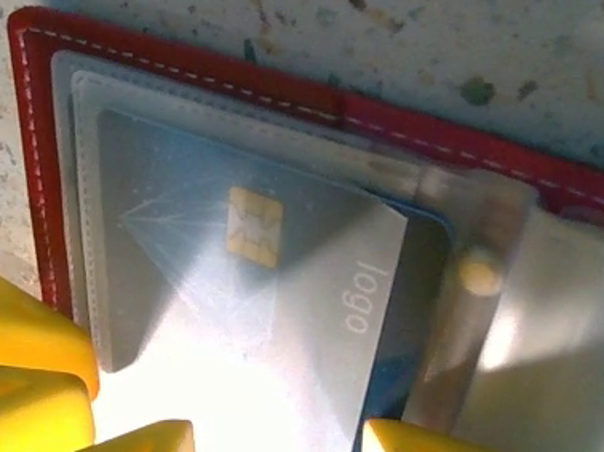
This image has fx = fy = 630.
Q: How far does the silvery credit card located at <267, 293> lie from the point of view of this shot?
A: 9.3 cm
Q: Find out if the surface at <587, 448> is farther than 17 cm from the camera
A: no
Q: Can you tell if the surface at <445, 147> is more than 5.4 cm away from the camera?
A: yes
Q: For the log: distance between the silvery credit card located at <267, 293> and the surface at <318, 323>?
A: 0.9 cm
